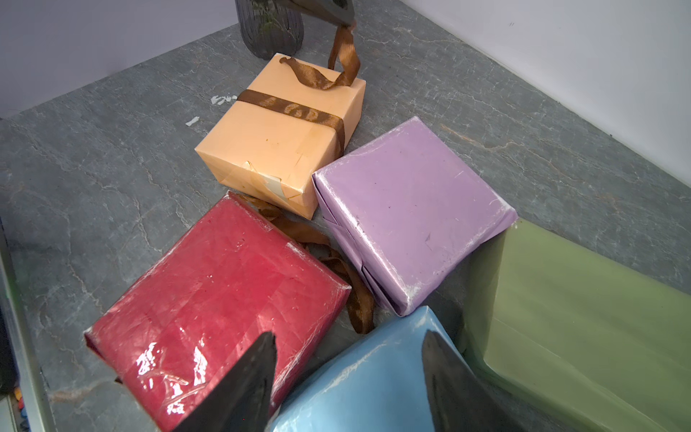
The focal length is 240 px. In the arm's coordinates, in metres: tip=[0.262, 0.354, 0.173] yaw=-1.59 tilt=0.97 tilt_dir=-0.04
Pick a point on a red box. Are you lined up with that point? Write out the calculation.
Red box: at (217, 296)
Spot straight below the gripper: (343, 350)
Error right in the image: about -0.096 m
Error up in the image: about 0.032 m
Image right, in the arm's axes = (cos(yaw), sin(yaw)) = (cos(-1.59), sin(-1.59)) = (-0.019, -1.000)
Image up, in the arm's axes = (-sin(yaw), cos(yaw)) = (1.000, -0.019)
Move = error right * image right + error up * image up = -0.096 * (-0.019, -1.000) + 0.032 * (1.000, -0.019) = (0.034, 0.095) m
Goal = tip + move = (0.262, 0.354) + (0.034, 0.095) = (0.296, 0.449) m
Length of the move = sqrt(0.034^2 + 0.095^2) = 0.101 m
Lined up (within 0.02 m)? 0.101 >= 0.02, so no
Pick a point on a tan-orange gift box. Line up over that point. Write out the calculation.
Tan-orange gift box: at (280, 139)
Spot straight below the gripper: (343, 350)
Error right in the image: about -0.073 m
Error up in the image: about 0.187 m
Image right, in the arm's axes = (cos(yaw), sin(yaw)) = (cos(-1.59), sin(-1.59)) = (-0.019, -1.000)
Image up, in the arm's axes = (-sin(yaw), cos(yaw)) = (1.000, -0.019)
Move = error right * image right + error up * image up = -0.073 * (-0.019, -1.000) + 0.187 * (1.000, -0.019) = (0.188, 0.069) m
Goal = tip + move = (0.262, 0.354) + (0.188, 0.069) = (0.450, 0.423) m
Length of the move = sqrt(0.188^2 + 0.069^2) = 0.200 m
Already lined up (within 0.02 m)? 0.200 >= 0.02, so no
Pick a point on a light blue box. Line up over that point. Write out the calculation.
Light blue box: at (373, 385)
Spot straight below the gripper: (343, 350)
Error right in the image: about 0.019 m
Error up in the image: about -0.019 m
Image right, in the arm's axes = (cos(yaw), sin(yaw)) = (cos(-1.59), sin(-1.59)) = (-0.019, -1.000)
Image up, in the arm's axes = (-sin(yaw), cos(yaw)) = (1.000, -0.019)
Move = error right * image right + error up * image up = 0.019 * (-0.019, -1.000) + (-0.019) * (1.000, -0.019) = (-0.019, -0.019) m
Goal = tip + move = (0.262, 0.354) + (-0.019, -0.019) = (0.243, 0.335) m
Length of the move = sqrt((-0.019)^2 + (-0.019)^2) = 0.027 m
Already lined up (within 0.02 m)? 0.027 >= 0.02, so no
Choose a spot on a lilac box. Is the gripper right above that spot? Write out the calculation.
Lilac box: at (407, 209)
Spot straight below the gripper: (343, 350)
Error right in the image: about 0.053 m
Error up in the image: about 0.101 m
Image right, in the arm's axes = (cos(yaw), sin(yaw)) = (cos(-1.59), sin(-1.59)) = (-0.019, -1.000)
Image up, in the arm's axes = (-sin(yaw), cos(yaw)) = (1.000, -0.019)
Move = error right * image right + error up * image up = 0.053 * (-0.019, -1.000) + 0.101 * (1.000, -0.019) = (0.100, -0.055) m
Goal = tip + move = (0.262, 0.354) + (0.100, -0.055) = (0.362, 0.299) m
Length of the move = sqrt(0.100^2 + (-0.055)^2) = 0.114 m
Lined up (within 0.02 m)? 0.114 >= 0.02, so no
